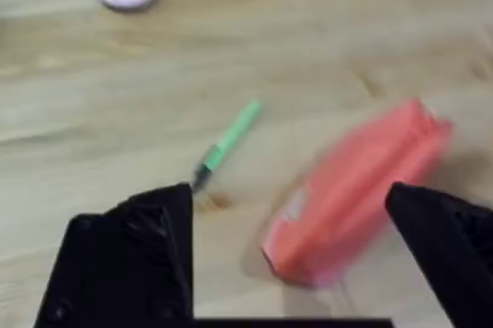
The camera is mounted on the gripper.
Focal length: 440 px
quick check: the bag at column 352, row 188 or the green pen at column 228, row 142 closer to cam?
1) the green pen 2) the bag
2) the bag
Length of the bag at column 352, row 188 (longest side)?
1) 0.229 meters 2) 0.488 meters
1) 0.229 meters
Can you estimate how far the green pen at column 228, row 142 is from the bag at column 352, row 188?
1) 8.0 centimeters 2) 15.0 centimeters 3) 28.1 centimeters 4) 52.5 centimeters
2) 15.0 centimeters
